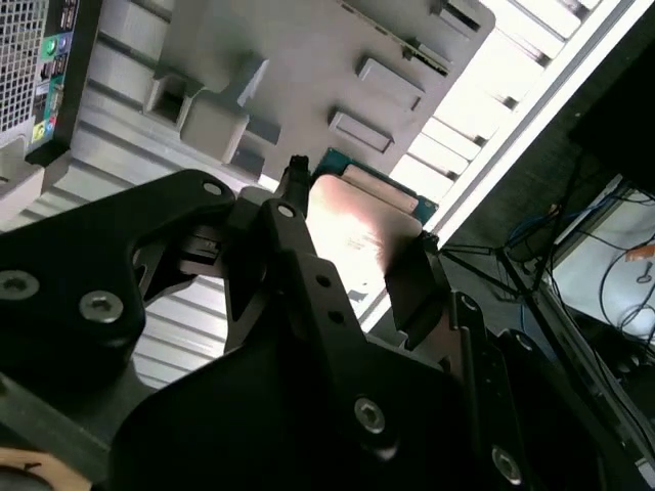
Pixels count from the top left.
Question: Checking: how far is the surface at (558, 76) from my camera right now? Report lengths in m. Answer in a sentence.
Answer: The distance between the lens and the surface at (558, 76) is 0.338 m.

Question: Camera-to-surface at (550, 188) range? Report lengths in m. Answer in a sentence.
Answer: The picture puts the surface at (550, 188) at a depth of 1.331 m.

Question: Distance from the surface at (558, 76) to the surface at (491, 454)? Report lengths in m. Answer in a sentence.
Answer: The segment joining the surface at (491, 454) and the surface at (558, 76) has a length of 0.365 m.

Question: the surface at (79, 268) or the surface at (412, 30) nearer to camera
Answer in a sentence.
Answer: Weighing the surface at (79, 268) against the surface at (412, 30) for camera distance, the nearer is the surface at (79, 268).

Question: how far away is the surface at (323, 187) from the camera in this shot
Report lengths in m. Answer in a sentence.
Answer: Looking through the camera, the surface at (323, 187) is about 0.132 m away.

